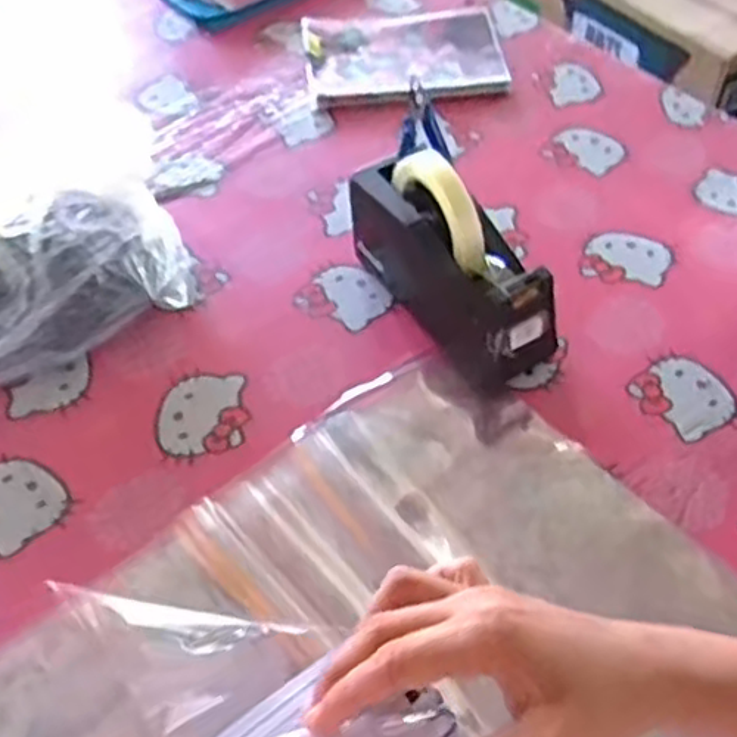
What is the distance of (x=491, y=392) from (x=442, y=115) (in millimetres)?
387

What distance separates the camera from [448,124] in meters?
0.930

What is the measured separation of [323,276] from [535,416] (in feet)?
0.798

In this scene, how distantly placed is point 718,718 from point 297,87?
83.3 cm

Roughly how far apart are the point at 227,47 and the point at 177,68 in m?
0.066

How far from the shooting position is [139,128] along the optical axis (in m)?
0.815

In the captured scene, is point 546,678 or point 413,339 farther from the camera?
point 413,339

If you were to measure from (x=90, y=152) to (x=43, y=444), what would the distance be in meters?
0.262

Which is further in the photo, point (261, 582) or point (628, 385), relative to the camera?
point (628, 385)

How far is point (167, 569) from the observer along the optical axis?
0.600m

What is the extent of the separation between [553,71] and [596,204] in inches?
8.81

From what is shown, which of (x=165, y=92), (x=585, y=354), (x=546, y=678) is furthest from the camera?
(x=165, y=92)

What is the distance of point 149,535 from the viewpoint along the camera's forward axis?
2.030ft

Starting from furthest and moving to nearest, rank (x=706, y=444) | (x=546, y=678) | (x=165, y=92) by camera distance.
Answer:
(x=165, y=92) > (x=706, y=444) > (x=546, y=678)

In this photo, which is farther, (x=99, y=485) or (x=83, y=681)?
(x=99, y=485)

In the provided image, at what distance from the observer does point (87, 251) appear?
2.400 feet

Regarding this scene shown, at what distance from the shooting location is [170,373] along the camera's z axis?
2.381 feet

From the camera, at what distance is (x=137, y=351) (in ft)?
2.436

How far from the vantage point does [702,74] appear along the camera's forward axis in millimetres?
1753

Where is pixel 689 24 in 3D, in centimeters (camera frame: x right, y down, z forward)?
(65.2, -69.0, 176.3)

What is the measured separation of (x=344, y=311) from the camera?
2.495 ft

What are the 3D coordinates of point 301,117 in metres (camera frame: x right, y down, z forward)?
(-0.068, -0.264, 0.955)

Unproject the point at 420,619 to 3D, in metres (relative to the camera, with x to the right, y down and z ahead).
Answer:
(0.020, 0.096, 0.320)
